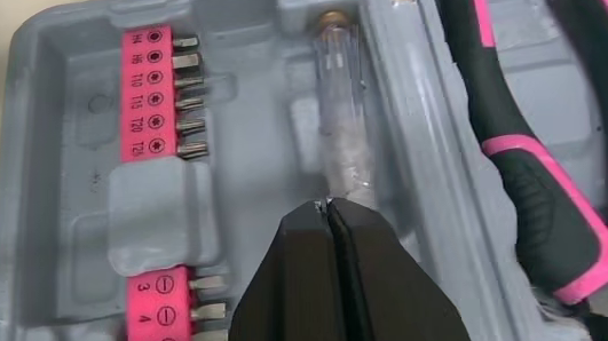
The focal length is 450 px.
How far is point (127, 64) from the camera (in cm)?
13.8
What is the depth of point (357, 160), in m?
0.124
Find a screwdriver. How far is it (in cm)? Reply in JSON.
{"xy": [569, 253], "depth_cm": 10.5}
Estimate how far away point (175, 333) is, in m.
0.110
